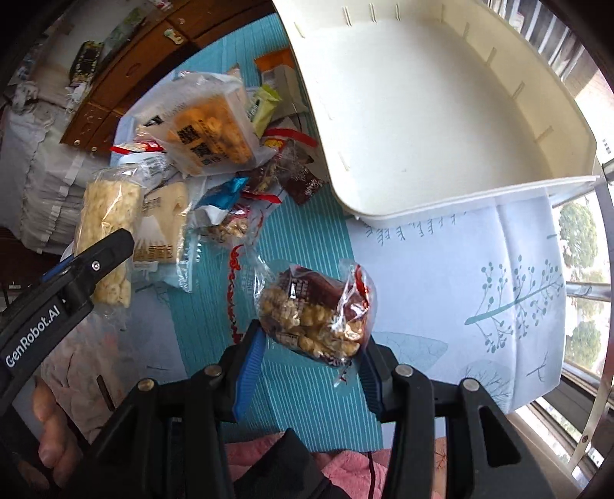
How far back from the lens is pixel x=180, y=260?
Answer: The distance from the camera to pixel x=180, y=260 is 211 mm.
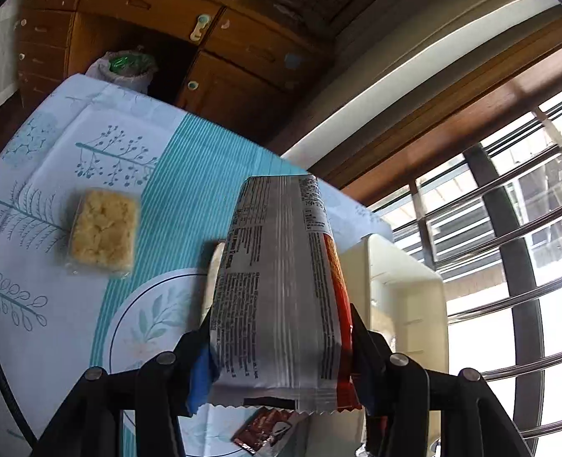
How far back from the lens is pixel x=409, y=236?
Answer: The distance from the camera to pixel x=409, y=236 is 562 mm.
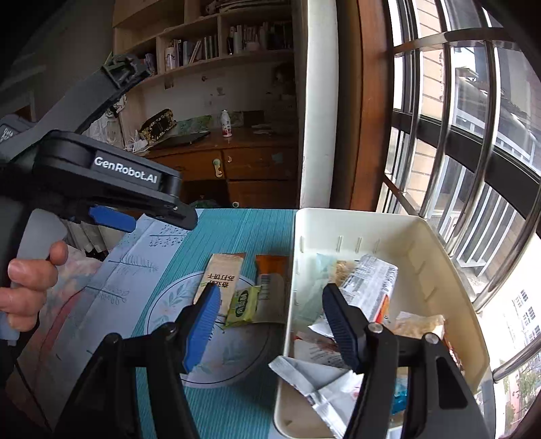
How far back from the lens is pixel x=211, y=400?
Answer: The distance from the camera to pixel x=211, y=400 is 181 mm.
